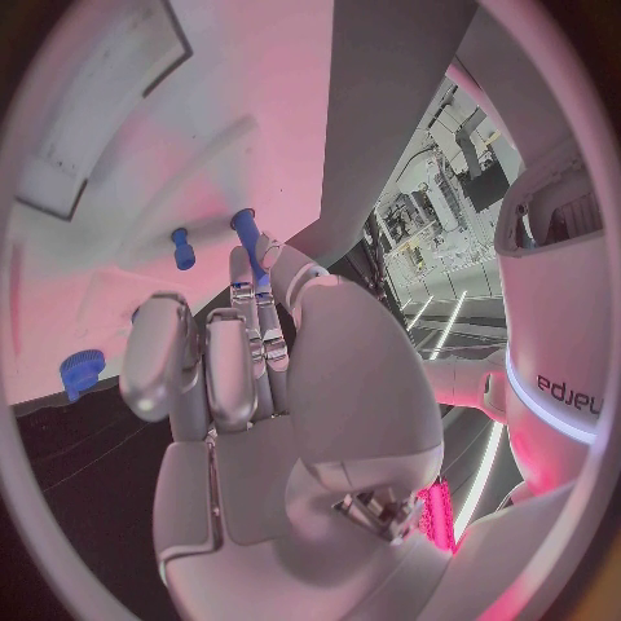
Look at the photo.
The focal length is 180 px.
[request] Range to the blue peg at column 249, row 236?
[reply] 11.9 centimeters, roughly.
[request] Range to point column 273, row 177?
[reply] 11.7 centimeters, roughly.
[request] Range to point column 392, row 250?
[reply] 299.9 centimeters, roughly.
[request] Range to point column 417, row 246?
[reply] 311.4 centimeters, roughly.
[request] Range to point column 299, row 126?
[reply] 8.9 centimeters, roughly.
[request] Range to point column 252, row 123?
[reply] 7.1 centimeters, roughly.
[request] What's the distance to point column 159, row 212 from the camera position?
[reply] About 7.3 centimeters.
